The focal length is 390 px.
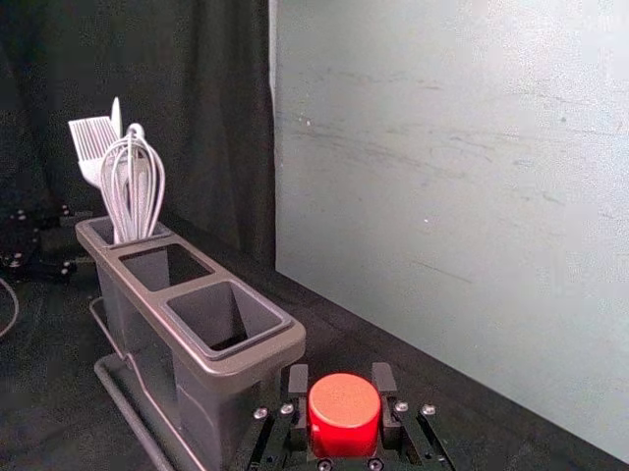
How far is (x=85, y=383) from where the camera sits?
1.224 feet

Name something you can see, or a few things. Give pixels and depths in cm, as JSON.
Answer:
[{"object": "red cap", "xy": [344, 402], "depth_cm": 13.9}]

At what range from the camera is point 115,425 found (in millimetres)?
334

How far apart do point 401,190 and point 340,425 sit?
0.668 metres

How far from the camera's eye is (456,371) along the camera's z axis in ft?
1.365

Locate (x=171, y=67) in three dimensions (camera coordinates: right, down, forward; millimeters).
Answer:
(-306, -364, 826)

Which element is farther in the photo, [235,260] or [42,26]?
[42,26]

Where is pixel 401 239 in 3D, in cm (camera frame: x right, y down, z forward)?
(17.8, 0.7, 78.9)

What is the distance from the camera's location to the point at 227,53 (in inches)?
33.83

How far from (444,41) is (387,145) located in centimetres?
20.2

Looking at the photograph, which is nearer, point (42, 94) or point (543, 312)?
point (543, 312)

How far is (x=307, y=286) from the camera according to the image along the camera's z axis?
1030mm

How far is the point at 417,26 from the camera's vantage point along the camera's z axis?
0.653m

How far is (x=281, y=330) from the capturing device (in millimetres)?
210

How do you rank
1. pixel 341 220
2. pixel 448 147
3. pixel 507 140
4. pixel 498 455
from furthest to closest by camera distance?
pixel 341 220, pixel 448 147, pixel 507 140, pixel 498 455

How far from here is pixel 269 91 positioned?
0.909 metres

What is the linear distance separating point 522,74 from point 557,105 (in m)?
0.069

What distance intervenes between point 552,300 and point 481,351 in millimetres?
175
